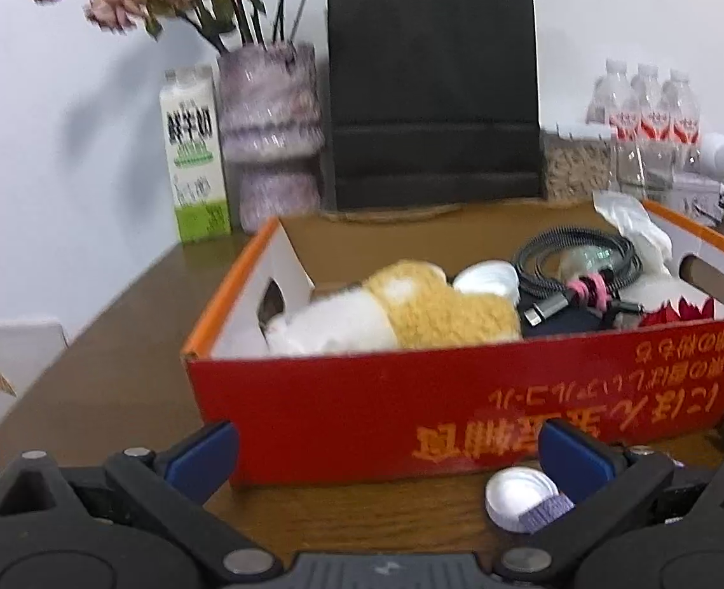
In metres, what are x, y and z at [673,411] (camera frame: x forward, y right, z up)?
(0.185, 0.147, -0.055)

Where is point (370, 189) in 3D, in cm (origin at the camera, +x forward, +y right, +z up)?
(56.8, 1.0, 12.8)

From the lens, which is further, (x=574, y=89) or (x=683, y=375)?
(x=574, y=89)

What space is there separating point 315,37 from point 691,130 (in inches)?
22.85

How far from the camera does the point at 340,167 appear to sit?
0.561 metres

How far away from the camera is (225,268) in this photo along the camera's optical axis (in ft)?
1.622

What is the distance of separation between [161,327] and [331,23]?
393 millimetres

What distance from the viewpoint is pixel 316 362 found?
0.169m

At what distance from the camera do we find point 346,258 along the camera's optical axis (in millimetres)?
393

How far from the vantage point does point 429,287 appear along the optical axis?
256mm

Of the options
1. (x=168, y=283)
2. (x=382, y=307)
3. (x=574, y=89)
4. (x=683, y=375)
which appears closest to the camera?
(x=683, y=375)

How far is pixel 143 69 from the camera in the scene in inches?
24.20

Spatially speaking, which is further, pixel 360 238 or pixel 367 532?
pixel 360 238

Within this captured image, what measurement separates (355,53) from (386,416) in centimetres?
47.2

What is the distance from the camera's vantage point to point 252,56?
19.57 inches

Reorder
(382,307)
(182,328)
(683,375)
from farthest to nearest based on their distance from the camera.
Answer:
(182,328) > (382,307) > (683,375)

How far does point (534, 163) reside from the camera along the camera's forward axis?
0.546 metres

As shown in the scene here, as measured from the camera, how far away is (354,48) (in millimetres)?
511

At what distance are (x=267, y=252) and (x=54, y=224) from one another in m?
0.631

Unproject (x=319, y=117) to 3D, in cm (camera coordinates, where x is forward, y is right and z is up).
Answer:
(56.9, -5.5, 22.3)

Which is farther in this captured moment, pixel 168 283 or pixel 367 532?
pixel 168 283

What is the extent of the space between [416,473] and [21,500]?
159mm

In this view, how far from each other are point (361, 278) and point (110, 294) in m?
0.574
